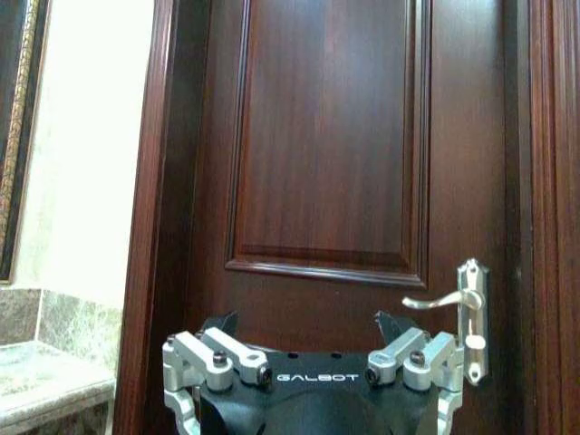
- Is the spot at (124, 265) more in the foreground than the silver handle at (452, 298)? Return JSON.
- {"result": false}
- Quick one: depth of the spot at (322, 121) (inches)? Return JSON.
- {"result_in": 24.8}
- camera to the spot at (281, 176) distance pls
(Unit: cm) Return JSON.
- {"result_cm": 66.1}
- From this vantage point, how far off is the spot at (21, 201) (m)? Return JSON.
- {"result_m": 0.799}
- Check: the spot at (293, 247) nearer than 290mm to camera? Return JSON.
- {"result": false}
